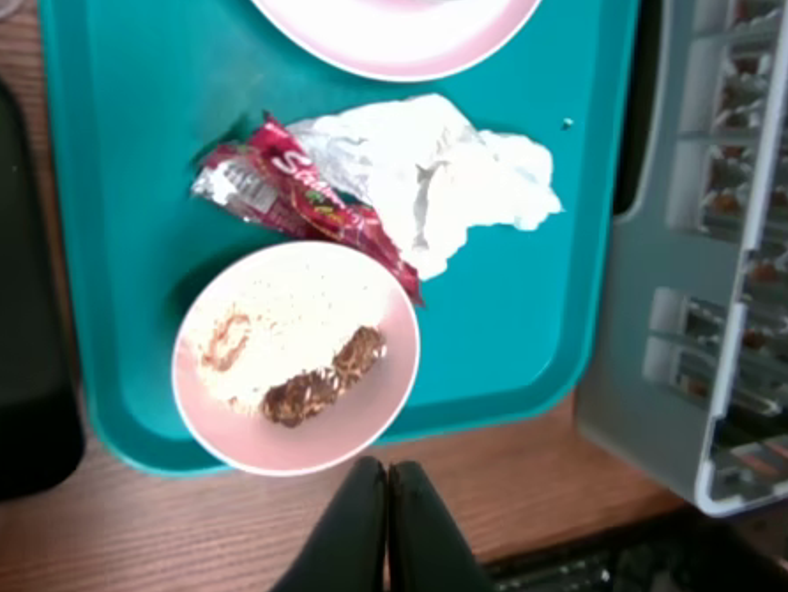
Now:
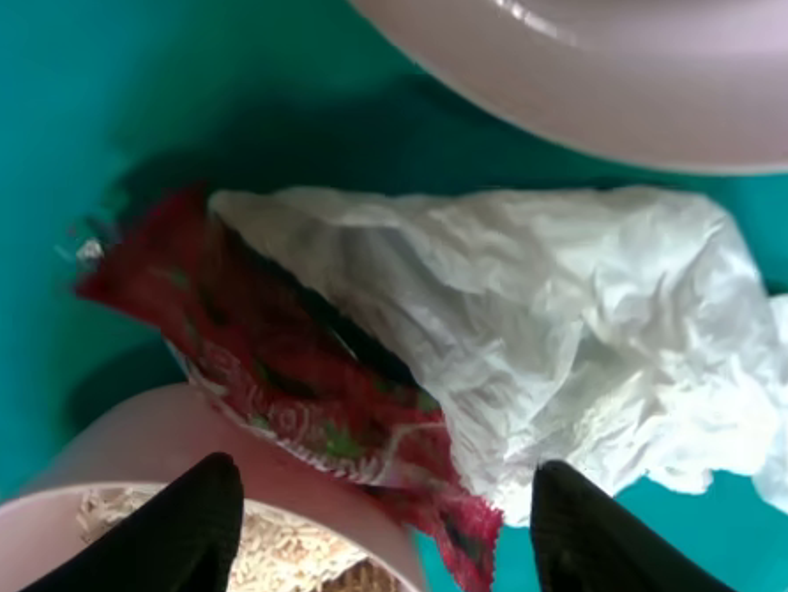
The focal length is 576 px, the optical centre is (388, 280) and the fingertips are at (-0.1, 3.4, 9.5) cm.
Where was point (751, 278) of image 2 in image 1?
[467, 123]
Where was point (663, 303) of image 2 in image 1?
[440, 141]
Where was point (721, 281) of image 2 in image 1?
[454, 126]
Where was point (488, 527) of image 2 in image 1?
[413, 281]
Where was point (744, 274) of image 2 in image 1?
[463, 122]
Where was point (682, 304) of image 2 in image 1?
[444, 138]
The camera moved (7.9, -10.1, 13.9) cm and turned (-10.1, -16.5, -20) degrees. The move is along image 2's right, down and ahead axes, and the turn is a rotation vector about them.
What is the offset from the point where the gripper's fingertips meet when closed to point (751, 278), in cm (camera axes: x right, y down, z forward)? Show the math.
In image 1: (467, 123)
Lens distortion: small
Corrected for the turn = (467, 123) rotated by (10.1, 16.5, 20) degrees = (737, 61)
Disparity in y = 61 - 278 = -217 px
Pixels from centre = 61 - 280 = -219 px
Depth = (focal length · move down - pixels from centre · move ahead) / disparity = (576 · (-10.1) - (-219) · 13.9) / (-217) = (-5817.6 - (-3044.1)) / (-217) = -2773.5 / (-217) = 12.8 cm
Right of the camera = (x - centre x) · depth / focal length = (751 - 388) · 12.8 / 576 = 8.1 cm
Down from the camera = (y - centre y) · depth / focal length = (278 - 280) · 12.8 / 576 = 0.0 cm
From the fingertips = (right, down, depth) - fingertips = (8.1, 0.0, 12.8) - (-0.1, 3.4, 9.5) = (8.2, -3.4, 3.3) cm
Would the fingertips close on that exact spot? no
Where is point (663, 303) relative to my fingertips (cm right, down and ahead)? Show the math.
In image 1: (440, 141)
Lens distortion: small
Corrected for the turn = (440, 141) rotated by (10.1, 16.5, 20) degrees = (695, 74)
Disparity in y = 74 - 303 = -229 px
Pixels from centre = 74 - 280 = -206 px
Depth = (focal length · move down - pixels from centre · move ahead) / disparity = (576 · (-10.1) - (-206) · 13.9) / (-229) = (-5817.6 - (-2863.4)) / (-229) = -2954.2 / (-229) = 12.9 cm
Right of the camera = (x - centre x) · depth / focal length = (663 - 388) · 12.9 / 576 = 6.2 cm
Down from the camera = (y - centre y) · depth / focal length = (303 - 280) · 12.9 / 576 = 0.5 cm
From the fingertips = (right, down, depth) - fingertips = (6.2, 0.5, 12.9) - (-0.1, 3.4, 9.5) = (6.3, -2.9, 3.4) cm
Would the fingertips close on that exact spot? no
